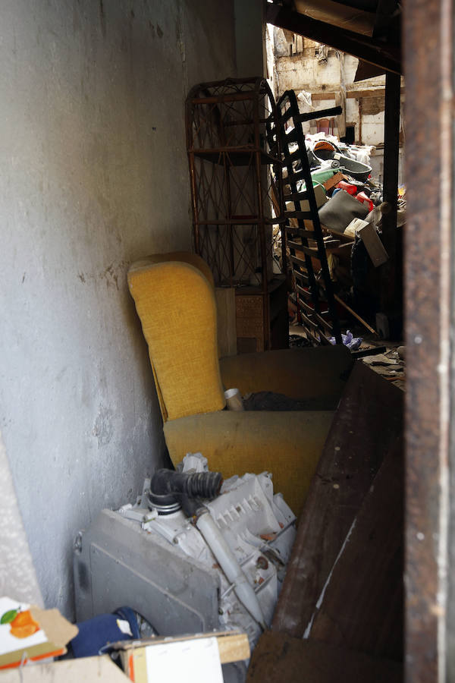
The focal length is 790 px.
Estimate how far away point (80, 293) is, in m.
2.773
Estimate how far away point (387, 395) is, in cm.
286.1
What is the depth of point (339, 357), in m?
3.562
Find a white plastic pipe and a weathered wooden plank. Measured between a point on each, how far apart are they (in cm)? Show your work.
White plastic pipe: at (230, 566), depth ~ 251.9 cm
Weathered wooden plank: at (339, 490), depth ~ 253.1 cm
Gap across the image ~ 42.4 cm
Depth gap = 253.1 - 251.9 = 1.2 cm
Total distance = sqrt(gap across the image**2 + depth gap**2) = sqrt(42.4**2 + 1.2**2) = 42.4 cm
